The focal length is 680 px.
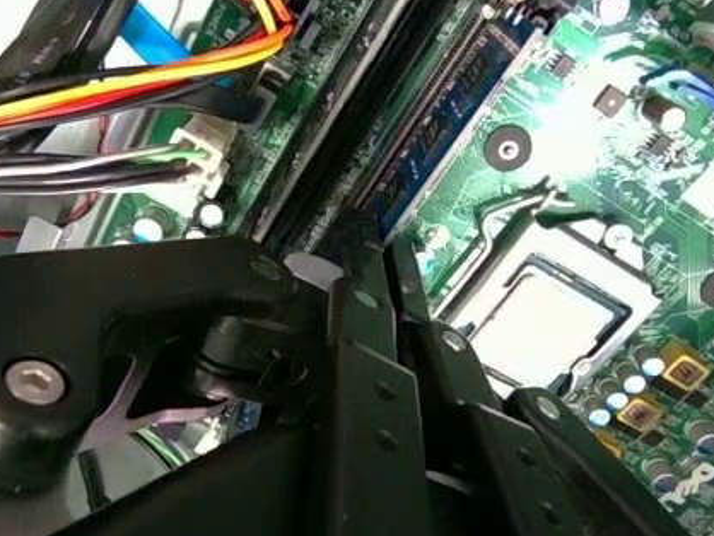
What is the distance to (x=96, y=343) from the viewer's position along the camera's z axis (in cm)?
8.1

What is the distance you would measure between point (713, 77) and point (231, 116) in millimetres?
103

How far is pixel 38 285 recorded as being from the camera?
8.5 cm

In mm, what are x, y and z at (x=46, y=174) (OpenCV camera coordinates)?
(-60, -18, 129)

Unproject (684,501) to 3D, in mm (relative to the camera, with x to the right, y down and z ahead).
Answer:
(111, 79, 231)

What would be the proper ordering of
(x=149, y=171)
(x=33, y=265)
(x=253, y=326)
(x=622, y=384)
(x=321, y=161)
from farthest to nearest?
(x=622, y=384), (x=321, y=161), (x=149, y=171), (x=253, y=326), (x=33, y=265)

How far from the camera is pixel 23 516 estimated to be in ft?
0.222

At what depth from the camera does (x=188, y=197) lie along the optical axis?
159 mm

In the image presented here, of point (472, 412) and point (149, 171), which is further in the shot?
point (149, 171)

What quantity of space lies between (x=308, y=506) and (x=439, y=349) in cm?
5.7

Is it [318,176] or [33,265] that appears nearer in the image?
[33,265]

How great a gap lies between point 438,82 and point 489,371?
0.282ft

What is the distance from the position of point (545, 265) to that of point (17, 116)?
0.438ft

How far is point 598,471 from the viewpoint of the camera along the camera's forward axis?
0.111 m

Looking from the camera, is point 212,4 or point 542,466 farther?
point 212,4

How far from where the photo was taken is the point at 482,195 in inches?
7.16

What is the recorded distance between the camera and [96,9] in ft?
0.385

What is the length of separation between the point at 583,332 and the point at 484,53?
8.4cm

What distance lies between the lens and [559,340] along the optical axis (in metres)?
0.196

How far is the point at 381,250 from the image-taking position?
159mm

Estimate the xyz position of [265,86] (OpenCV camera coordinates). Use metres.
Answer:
(-0.021, -0.040, 0.152)

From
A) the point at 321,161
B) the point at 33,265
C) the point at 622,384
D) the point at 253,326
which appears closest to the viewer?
the point at 33,265

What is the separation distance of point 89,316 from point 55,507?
0.024m
